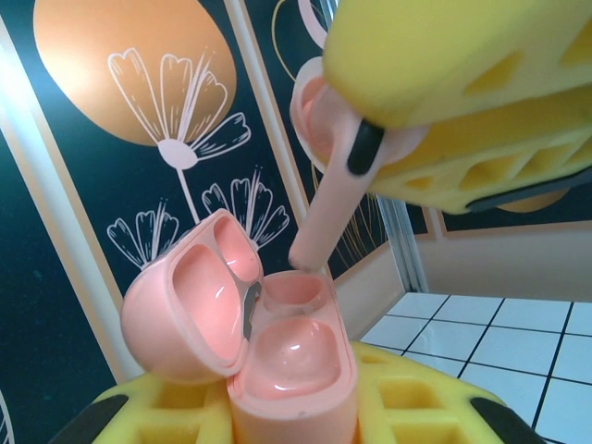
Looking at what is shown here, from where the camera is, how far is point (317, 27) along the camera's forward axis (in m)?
0.734

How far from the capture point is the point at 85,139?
1.398 ft

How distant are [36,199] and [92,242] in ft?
0.236

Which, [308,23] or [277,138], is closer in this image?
[277,138]

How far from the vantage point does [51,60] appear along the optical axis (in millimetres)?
409

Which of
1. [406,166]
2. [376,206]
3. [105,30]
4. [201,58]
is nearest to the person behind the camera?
[406,166]

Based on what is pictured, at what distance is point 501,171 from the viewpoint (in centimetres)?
6.9

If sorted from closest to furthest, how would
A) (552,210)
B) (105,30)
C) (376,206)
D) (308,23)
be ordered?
1. (105,30)
2. (552,210)
3. (308,23)
4. (376,206)

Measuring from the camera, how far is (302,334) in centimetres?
6.8

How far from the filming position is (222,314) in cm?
6.6

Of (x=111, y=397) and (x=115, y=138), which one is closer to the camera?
(x=111, y=397)

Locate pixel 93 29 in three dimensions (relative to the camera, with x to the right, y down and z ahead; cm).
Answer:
(-24.5, -23.9, 44.3)

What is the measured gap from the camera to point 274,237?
23.87 inches

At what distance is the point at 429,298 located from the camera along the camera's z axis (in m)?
0.742

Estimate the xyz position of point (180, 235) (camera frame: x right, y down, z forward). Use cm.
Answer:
(-15.4, 1.5, 49.7)

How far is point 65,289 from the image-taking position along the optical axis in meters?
0.399

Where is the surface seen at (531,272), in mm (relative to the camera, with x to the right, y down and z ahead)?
(442, 90, 676)

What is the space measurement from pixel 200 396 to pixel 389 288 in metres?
0.794

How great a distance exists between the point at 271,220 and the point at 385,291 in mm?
344

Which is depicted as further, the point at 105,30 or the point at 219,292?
the point at 105,30

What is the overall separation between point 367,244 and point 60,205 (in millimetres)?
563

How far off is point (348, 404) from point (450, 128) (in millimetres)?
47

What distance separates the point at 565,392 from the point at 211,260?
520 mm
